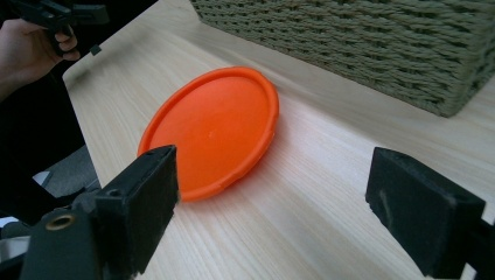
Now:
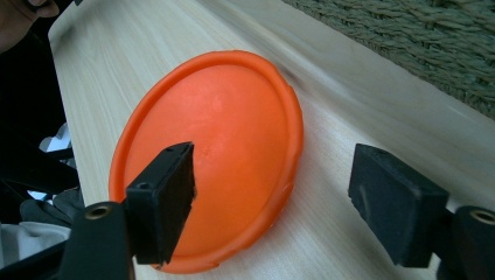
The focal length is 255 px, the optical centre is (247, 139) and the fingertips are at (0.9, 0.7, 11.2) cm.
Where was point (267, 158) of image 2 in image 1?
[257, 128]
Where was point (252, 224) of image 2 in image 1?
[244, 160]
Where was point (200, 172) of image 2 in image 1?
[205, 147]
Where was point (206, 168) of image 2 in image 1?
[210, 144]
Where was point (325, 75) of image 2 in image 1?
[294, 83]
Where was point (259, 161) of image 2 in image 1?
[251, 131]
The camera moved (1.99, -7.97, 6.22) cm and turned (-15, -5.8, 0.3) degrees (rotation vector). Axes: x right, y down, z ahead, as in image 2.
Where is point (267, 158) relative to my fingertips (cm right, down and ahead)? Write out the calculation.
Match in image 1: (257, 128)
Lens distortion: small
Without the rotation = (257, 128) rotated by (15, 5.8, -0.3) degrees = (284, 58)
Disparity in y = 58 - 158 = -100 px
Pixels from centre = 58 - 139 = -81 px
Depth = (focal length * move down - pixels from centre * move ahead) / disparity = (255 * (-7.97) - (-81) * 6.22) / (-100) = (-2032.35 - (-503.82)) / (-100) = -1528.53 / (-100) = 15.3 cm
Right of the camera = (x - centre x) * depth / focal length = (267 - 247) * 15.3 / 255 = 1.2 cm
Down from the camera = (y - centre y) * depth / focal length = (158 - 139) * 15.3 / 255 = 1.1 cm
From the fingertips = (right, down, depth) - fingertips = (1.2, 1.1, 15.3) - (0.9, 0.7, 11.2) = (0.3, 0.4, 4.1) cm
Between the fingers? no
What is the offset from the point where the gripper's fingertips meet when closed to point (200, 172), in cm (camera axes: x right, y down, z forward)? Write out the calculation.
Match in image 1: (205, 147)
Lens distortion: small
Without the rotation = (205, 147) rotated by (15, 5.8, -0.3) degrees = (230, 80)
Disparity in y = 80 - 172 = -92 px
Pixels from centre = 80 - 139 = -59 px
Depth = (focal length * move down - pixels from centre * move ahead) / disparity = (255 * (-7.97) - (-59) * 6.22) / (-92) = (-2032.35 - (-366.98)) / (-92) = -1665.37 / (-92) = 18.1 cm
Right of the camera = (x - centre x) * depth / focal length = (200 - 247) * 18.1 / 255 = -3.3 cm
Down from the camera = (y - centre y) * depth / focal length = (172 - 139) * 18.1 / 255 = 2.3 cm
From the fingertips = (right, down, depth) - fingertips = (-3.3, 2.3, 18.1) - (0.9, 0.7, 11.2) = (-4.2, 1.6, 6.9) cm
Between the fingers? no
